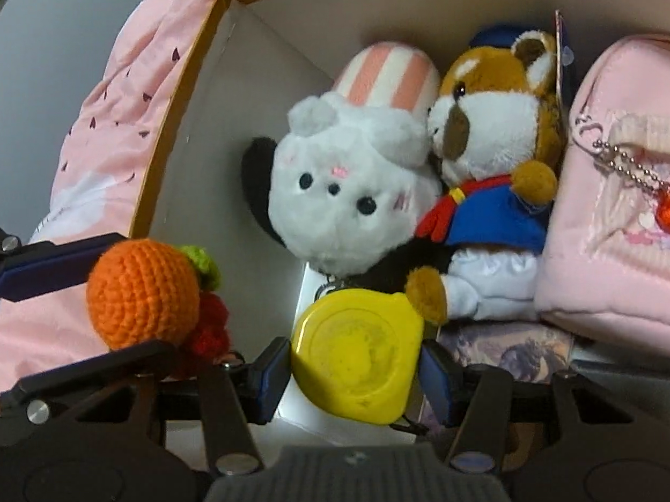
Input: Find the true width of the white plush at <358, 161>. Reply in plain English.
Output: The white plush at <358, 161> is approximately 69 mm in width.
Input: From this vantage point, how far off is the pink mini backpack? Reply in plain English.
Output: The camera sees the pink mini backpack at a depth of 98 mm.
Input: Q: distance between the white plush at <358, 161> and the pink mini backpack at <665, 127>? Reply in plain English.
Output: Measured in 3D, the distance from the white plush at <358, 161> to the pink mini backpack at <665, 127> is 115 mm.
